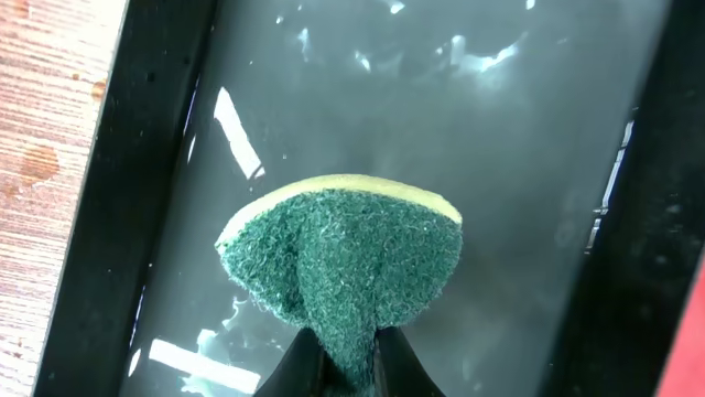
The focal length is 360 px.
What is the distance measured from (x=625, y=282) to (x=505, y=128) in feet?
0.232

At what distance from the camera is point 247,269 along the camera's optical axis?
0.084 metres

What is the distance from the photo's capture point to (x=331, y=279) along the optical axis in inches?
3.12

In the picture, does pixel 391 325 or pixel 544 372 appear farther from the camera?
pixel 544 372

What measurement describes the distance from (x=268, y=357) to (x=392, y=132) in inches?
4.21

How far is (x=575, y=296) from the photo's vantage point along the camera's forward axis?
0.475ft

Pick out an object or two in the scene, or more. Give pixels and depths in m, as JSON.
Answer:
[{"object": "green sponge", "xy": [343, 248], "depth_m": 0.079}]

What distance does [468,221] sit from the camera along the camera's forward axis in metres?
0.146

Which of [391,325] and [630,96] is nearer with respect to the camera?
[391,325]

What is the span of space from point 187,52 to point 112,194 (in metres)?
0.058

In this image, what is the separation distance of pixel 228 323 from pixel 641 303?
0.153m

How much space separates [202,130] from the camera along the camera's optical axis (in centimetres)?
14.5

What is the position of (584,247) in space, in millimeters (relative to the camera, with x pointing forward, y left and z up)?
(145, -94, -20)

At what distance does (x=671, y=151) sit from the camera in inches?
4.83

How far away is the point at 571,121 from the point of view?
143mm

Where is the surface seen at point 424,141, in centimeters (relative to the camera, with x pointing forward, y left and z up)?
(14.4, -2.9, 2.3)

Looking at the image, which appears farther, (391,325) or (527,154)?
(527,154)

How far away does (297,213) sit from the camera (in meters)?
0.081
